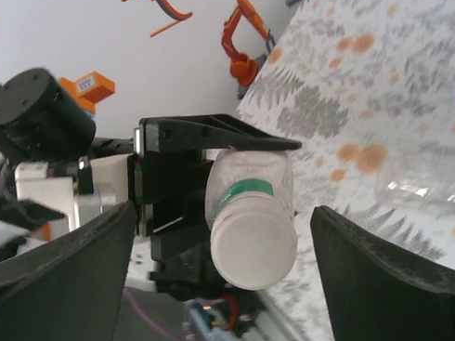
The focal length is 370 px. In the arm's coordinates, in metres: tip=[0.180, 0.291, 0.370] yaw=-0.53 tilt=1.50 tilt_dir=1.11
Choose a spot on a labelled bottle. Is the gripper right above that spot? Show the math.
Labelled bottle: at (250, 209)
Going straight down, the gripper lands at: (254, 225)
Gap right in the picture ~ 0.000 m
Gap up in the picture ~ 0.007 m
Picture right, in the arm's axes = (cos(yaw), sin(yaw)) = (cos(-0.53), sin(-0.53)) = (0.863, -0.506)
Picture up, in the arm's axes = (-sin(yaw), cos(yaw)) = (0.506, 0.863)
Move = gap right * picture right + gap up * picture up = 0.000 * (0.863, -0.506) + 0.007 * (0.506, 0.863) = (0.004, 0.006) m
Target = tip + move = (0.180, 0.291) + (0.004, 0.006) = (0.184, 0.297) m
Distance to move = sqrt(0.004**2 + 0.006**2) = 0.007 m
Lined up (within 0.02 m)? 0.007 < 0.02, so yes
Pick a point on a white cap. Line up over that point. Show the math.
White cap: at (254, 235)
Going straight down, the gripper lands at: (254, 225)
Gap right in the picture ~ -0.003 m
Gap up in the picture ~ -0.003 m
Picture right, in the arm's axes = (cos(yaw), sin(yaw)) = (cos(-0.53), sin(-0.53)) = (0.863, -0.506)
Picture up, in the arm's axes = (-sin(yaw), cos(yaw)) = (0.506, 0.863)
Move = gap right * picture right + gap up * picture up = -0.003 * (0.863, -0.506) + (-0.003) * (0.506, 0.863) = (-0.004, -0.001) m
Target = tip + move = (0.180, 0.291) + (-0.004, -0.001) = (0.176, 0.290) m
Distance to move = sqrt((-0.004)**2 + (-0.001)**2) = 0.004 m
Lined up already (within 0.02 m)? 0.004 < 0.02, so yes
